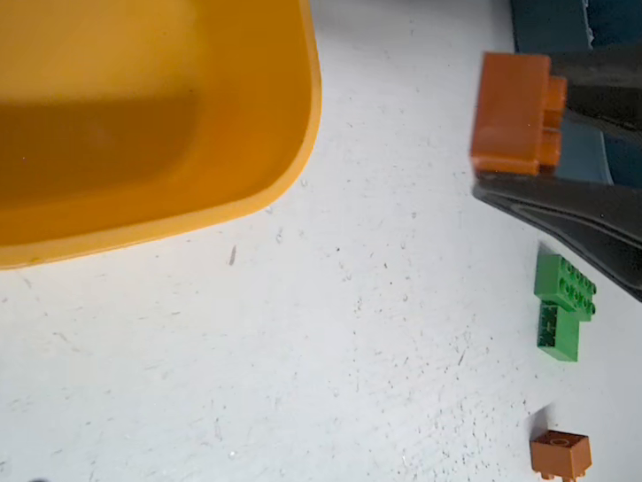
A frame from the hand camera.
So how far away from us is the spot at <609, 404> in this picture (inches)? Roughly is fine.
That's 22 in.
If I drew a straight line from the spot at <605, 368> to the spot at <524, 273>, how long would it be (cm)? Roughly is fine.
That's roughly 16 cm.
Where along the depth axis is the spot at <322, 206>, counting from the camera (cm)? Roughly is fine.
It's 32 cm away.
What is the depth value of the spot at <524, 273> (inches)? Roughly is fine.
Depth: 18 in.
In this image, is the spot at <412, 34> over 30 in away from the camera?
no
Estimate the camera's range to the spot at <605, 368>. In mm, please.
554 mm, roughly.
